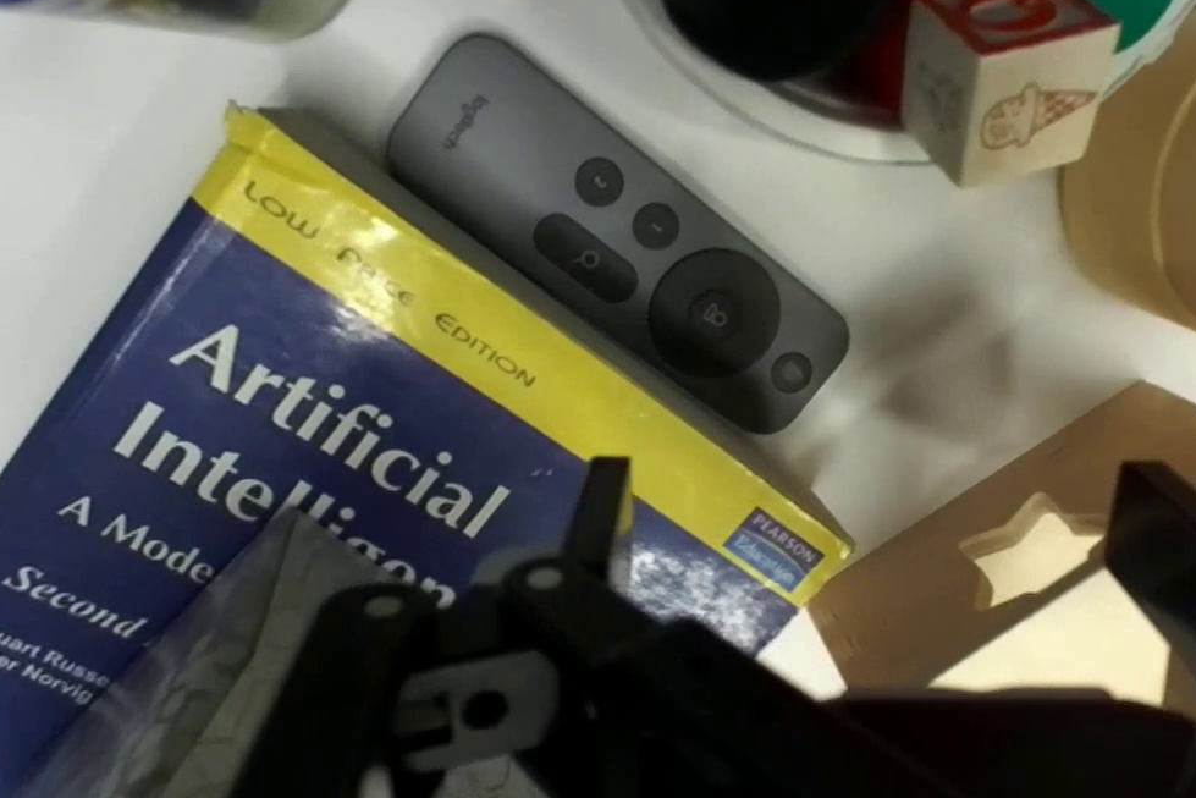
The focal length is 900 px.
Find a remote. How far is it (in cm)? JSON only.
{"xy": [622, 240], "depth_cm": 24.9}
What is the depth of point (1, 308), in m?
0.232
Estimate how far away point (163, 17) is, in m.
0.139
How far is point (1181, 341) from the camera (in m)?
0.300
